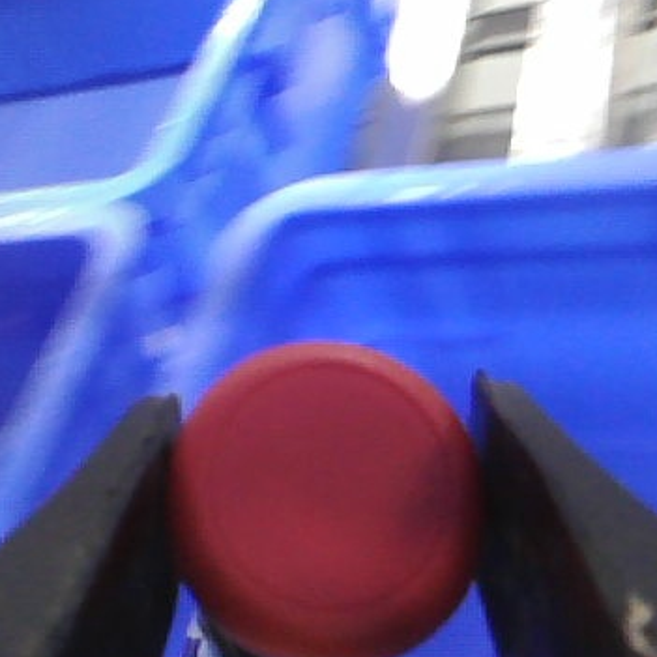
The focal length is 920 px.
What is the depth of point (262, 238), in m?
0.327
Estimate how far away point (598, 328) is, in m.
0.336
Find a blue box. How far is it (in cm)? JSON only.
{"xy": [158, 40], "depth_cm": 73.2}
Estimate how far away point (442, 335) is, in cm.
36.3
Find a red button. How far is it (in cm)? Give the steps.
Position in the image: (324, 491)
Edges: (173, 507), (480, 507)
Apparent size = 480 - 173 = 307 px
Physical size ≈ 3.4 cm
Distance = focal length * physical size / apparent size = 920 * 3.4 / 307 = 10.2 cm
